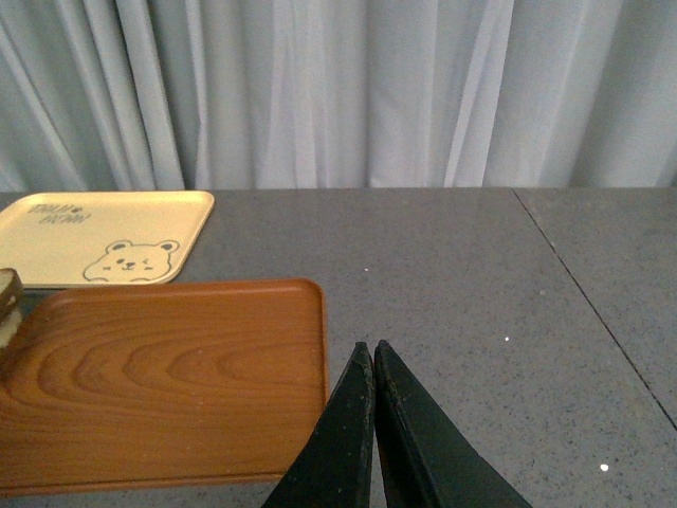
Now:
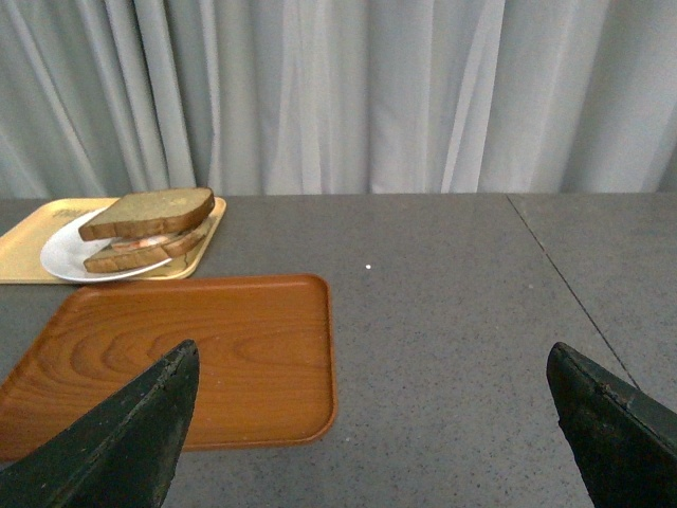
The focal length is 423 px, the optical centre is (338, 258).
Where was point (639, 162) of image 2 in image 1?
[656, 155]
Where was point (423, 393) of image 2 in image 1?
hidden
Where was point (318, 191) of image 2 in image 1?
[313, 183]
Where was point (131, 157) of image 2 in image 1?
[112, 148]
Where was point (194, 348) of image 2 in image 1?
on the gripper
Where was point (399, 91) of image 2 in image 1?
[400, 78]
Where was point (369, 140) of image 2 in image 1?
[368, 130]
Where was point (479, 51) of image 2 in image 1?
[488, 34]
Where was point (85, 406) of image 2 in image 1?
[49, 433]
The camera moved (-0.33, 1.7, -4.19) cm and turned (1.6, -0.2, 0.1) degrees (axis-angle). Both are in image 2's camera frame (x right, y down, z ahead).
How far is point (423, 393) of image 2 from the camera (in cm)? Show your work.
Match in image 1: hidden, so can't triangulate
Estimated depth ≈ 38.3 cm
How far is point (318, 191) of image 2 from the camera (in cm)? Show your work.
Match in image 1: (313, 183)
Lens distortion: small
Without the rotation = (313, 183) rotated by (-1.6, 0.2, -0.1) degrees = (314, 195)
Disparity in x = 314 - 318 = -4 px, too small to triangulate
Estimated depth ≈ 73.4 cm
